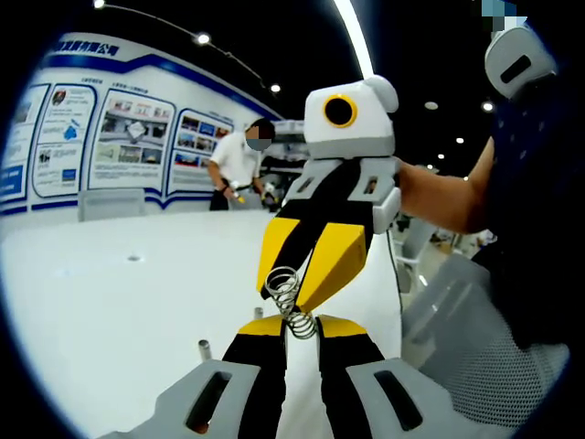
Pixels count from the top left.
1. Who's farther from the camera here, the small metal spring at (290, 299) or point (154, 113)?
Point (154, 113) is further.
